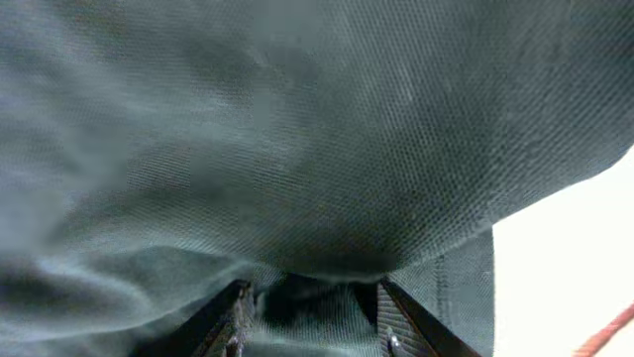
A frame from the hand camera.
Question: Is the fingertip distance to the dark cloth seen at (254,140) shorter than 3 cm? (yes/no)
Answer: No

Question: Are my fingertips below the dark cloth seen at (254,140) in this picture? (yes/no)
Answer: Yes

